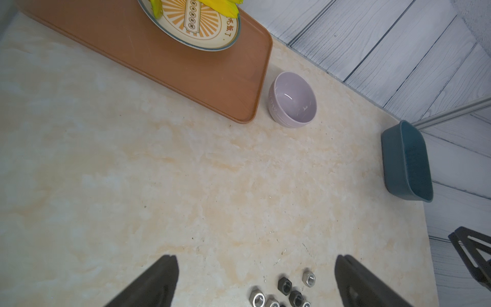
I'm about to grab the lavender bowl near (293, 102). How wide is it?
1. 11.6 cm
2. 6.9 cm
1
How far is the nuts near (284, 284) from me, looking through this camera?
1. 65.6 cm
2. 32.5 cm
2
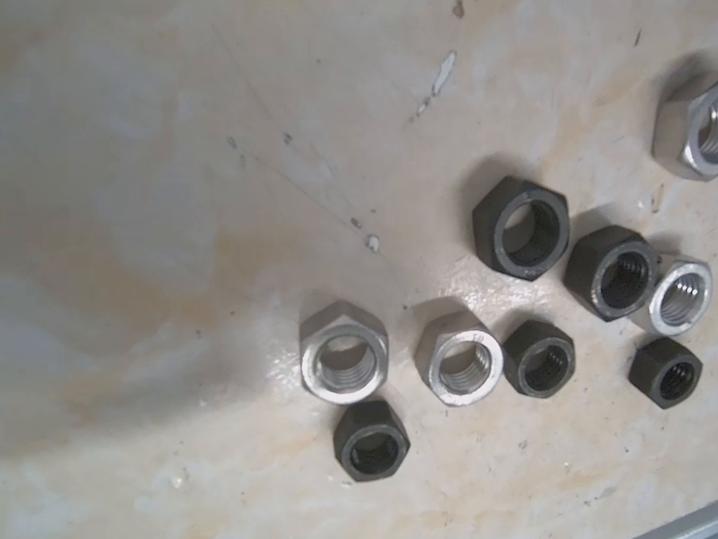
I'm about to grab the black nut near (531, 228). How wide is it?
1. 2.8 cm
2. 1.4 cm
1
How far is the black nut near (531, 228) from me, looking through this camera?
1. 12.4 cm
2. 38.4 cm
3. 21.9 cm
1
